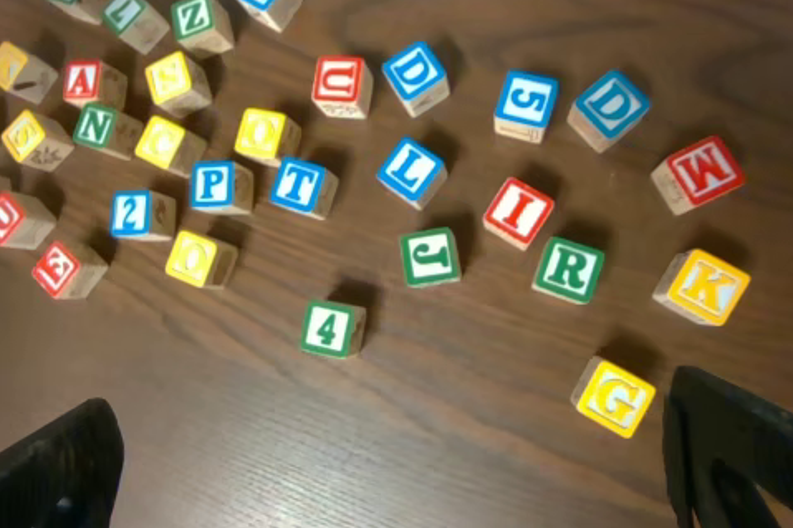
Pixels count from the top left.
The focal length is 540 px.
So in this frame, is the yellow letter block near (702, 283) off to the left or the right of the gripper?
Right.
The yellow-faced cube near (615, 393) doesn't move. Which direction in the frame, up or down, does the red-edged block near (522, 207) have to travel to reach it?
Down.
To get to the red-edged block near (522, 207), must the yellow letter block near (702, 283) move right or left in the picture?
Left.
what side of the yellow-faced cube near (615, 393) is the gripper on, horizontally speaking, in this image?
Left.
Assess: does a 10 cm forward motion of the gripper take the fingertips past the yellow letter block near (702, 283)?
Nope.
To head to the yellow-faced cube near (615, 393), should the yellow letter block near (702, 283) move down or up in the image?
Down.
